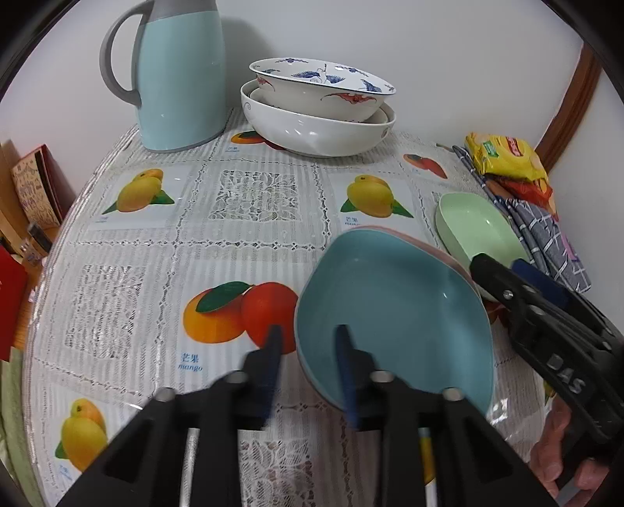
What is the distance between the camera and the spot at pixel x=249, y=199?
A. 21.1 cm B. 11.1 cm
A
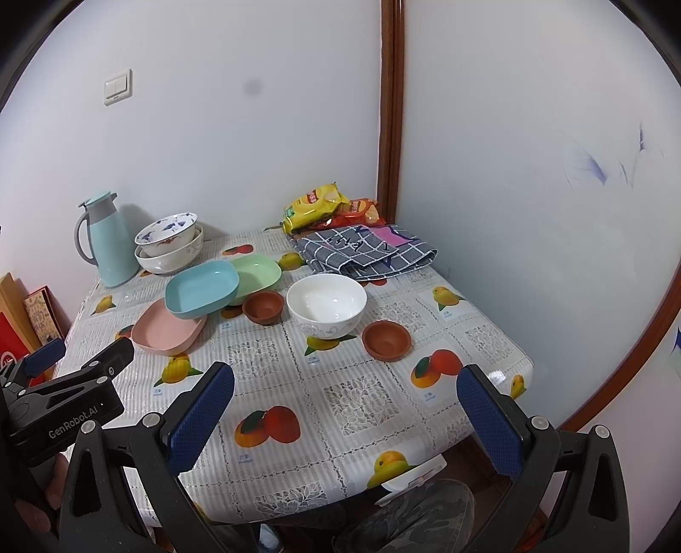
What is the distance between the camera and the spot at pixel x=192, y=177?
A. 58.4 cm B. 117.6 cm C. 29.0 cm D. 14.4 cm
A
